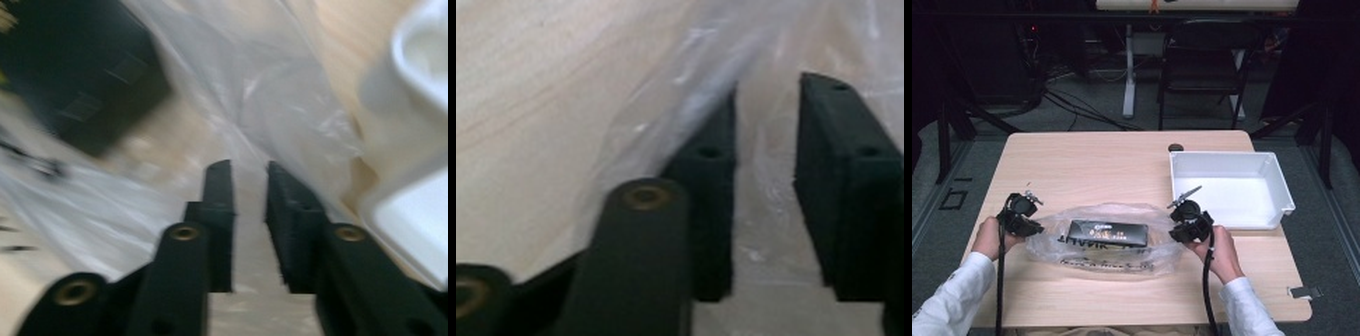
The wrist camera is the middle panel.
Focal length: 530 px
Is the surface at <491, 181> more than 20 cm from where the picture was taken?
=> no
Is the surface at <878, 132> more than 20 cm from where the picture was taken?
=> no
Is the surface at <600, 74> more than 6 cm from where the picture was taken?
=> yes
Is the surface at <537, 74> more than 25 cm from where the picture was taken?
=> no
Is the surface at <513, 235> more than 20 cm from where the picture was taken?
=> no
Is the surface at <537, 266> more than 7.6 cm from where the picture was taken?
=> yes
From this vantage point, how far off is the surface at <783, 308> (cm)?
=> 12
